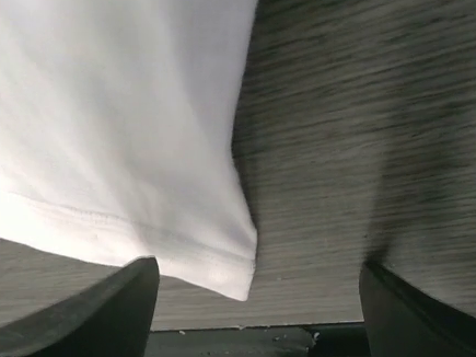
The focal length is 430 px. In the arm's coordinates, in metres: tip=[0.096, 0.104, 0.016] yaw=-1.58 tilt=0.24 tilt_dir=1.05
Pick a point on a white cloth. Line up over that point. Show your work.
White cloth: pixel (78, 80)
Spot straight below the gripper: (261, 256)
Offset right in the image ~ -0.050 m
Offset up in the image ~ 0.064 m
Image right, in the arm's axes = (cos(yaw), sin(yaw)) = (cos(-1.58), sin(-1.58)) = (-0.009, -1.000)
Image up, in the arm's axes = (-sin(yaw), cos(yaw)) = (1.000, -0.009)
Move = offset right * image right + offset up * image up = -0.050 * (-0.009, -1.000) + 0.064 * (1.000, -0.009) = (0.064, 0.049) m
Goal = tip + move = (0.096, 0.104) + (0.064, 0.049) = (0.160, 0.153) m
Length of the move = sqrt(0.064**2 + 0.049**2) = 0.081 m
Lined up to begin with (within 0.02 m)? 0.081 >= 0.02, so no
